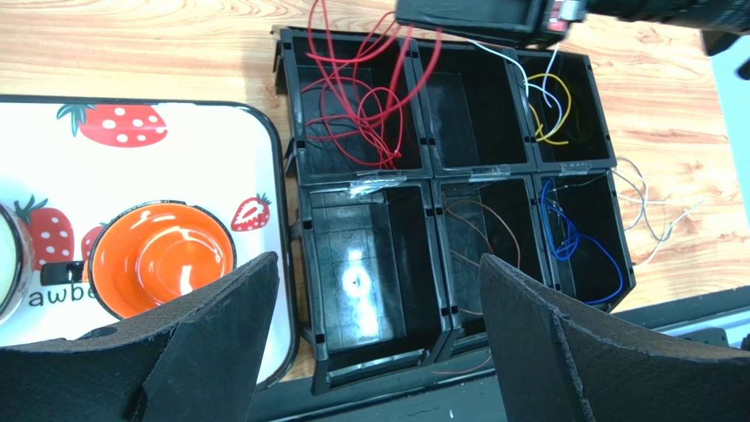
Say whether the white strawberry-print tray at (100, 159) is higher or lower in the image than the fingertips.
Higher.
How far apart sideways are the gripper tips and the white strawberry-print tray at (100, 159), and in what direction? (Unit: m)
0.244 meters left.
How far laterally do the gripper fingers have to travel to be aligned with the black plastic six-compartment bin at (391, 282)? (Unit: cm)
1.2 centimeters right.
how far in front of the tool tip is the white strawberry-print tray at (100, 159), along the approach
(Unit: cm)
Around 16.4 centimeters.
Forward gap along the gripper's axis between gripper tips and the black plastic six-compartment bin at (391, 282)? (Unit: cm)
Around 12.3 centimeters.
